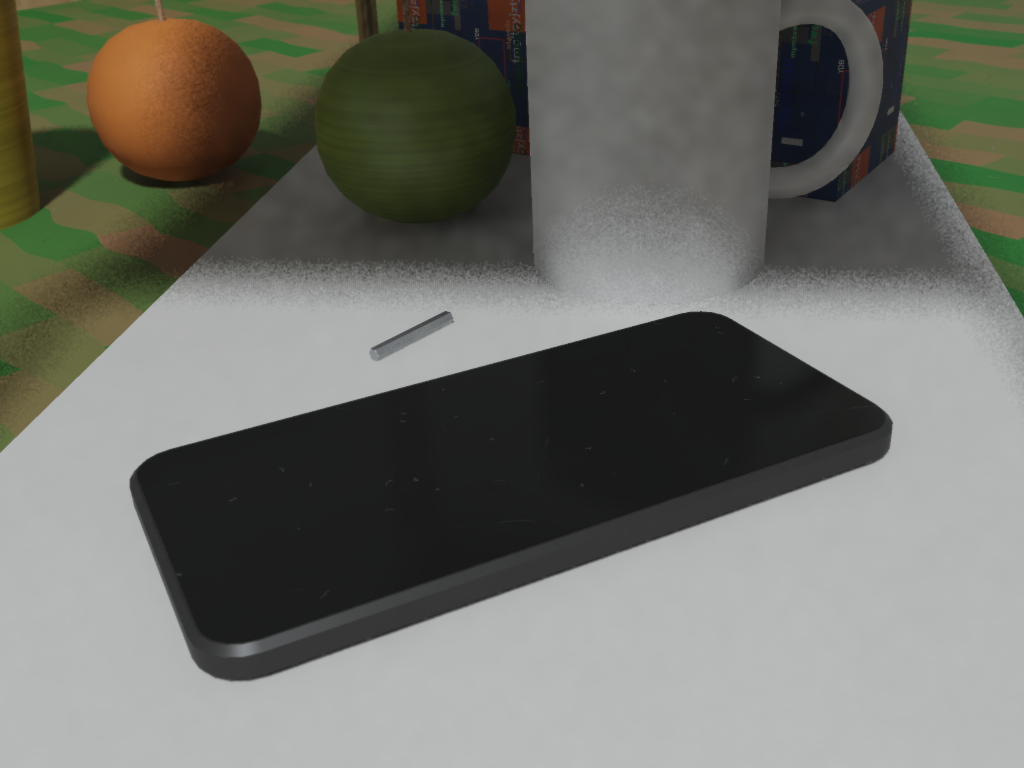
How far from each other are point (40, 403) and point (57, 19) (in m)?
0.659

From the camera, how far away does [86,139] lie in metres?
0.556

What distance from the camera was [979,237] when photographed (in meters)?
0.393

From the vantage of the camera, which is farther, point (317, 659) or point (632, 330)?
point (632, 330)

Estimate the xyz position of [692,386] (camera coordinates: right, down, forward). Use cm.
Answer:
(4.3, 0.1, 27.3)

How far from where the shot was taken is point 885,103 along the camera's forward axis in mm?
430

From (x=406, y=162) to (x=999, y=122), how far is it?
297mm

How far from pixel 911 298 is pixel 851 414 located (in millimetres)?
90

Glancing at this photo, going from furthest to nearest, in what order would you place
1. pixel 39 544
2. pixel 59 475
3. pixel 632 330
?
1. pixel 632 330
2. pixel 59 475
3. pixel 39 544

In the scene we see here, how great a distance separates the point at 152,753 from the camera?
0.187m

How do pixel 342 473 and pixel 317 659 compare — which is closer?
pixel 317 659

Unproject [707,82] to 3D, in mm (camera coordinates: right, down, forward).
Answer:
(53, -82, 307)

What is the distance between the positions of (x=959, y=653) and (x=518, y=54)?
0.322m

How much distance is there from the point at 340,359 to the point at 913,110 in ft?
1.149

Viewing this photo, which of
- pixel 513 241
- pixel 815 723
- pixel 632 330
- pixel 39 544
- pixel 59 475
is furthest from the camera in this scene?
pixel 513 241

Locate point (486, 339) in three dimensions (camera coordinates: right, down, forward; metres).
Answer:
(-0.007, -0.013, 0.320)

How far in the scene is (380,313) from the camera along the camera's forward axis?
339mm

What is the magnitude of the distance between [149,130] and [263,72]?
0.774 feet

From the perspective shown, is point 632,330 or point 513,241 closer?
point 632,330

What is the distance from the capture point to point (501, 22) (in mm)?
455

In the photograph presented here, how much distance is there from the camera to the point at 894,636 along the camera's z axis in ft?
0.670

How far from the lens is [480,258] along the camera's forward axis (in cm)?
37.5

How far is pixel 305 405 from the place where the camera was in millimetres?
291
